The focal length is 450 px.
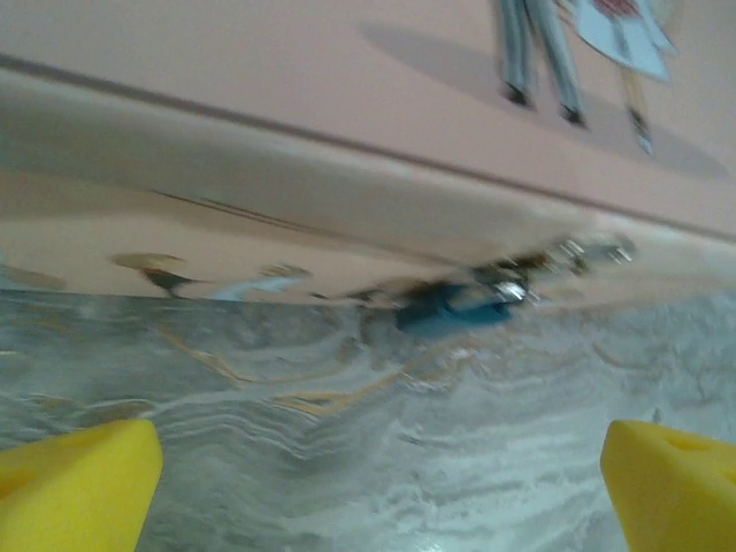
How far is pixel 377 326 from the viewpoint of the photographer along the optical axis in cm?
15.0

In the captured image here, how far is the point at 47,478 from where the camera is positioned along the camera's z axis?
6.7cm

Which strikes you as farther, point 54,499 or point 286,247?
point 286,247

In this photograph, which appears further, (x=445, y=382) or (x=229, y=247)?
(x=445, y=382)

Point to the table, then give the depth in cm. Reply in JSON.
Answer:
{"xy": [380, 459], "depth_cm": 13.8}

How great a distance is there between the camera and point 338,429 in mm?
134

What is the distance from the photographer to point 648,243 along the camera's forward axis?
9.2 cm

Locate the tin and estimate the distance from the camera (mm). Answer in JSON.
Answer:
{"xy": [289, 69], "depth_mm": 55}

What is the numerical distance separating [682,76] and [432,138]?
0.309 ft

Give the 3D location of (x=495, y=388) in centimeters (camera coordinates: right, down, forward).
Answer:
(4.5, 4.2, 16.8)

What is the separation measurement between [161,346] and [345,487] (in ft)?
0.214

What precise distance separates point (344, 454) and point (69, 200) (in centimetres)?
10.1

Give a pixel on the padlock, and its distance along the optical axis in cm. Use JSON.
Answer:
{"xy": [450, 309], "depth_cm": 12.3}

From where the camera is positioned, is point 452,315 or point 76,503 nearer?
point 76,503

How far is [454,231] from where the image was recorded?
0.266 feet

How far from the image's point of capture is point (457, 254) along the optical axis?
0.095 metres

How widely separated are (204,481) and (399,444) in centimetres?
5.9

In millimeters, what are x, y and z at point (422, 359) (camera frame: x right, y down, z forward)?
(17, 28, 156)

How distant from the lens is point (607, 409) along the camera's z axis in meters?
0.196

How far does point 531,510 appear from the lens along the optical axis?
0.161m
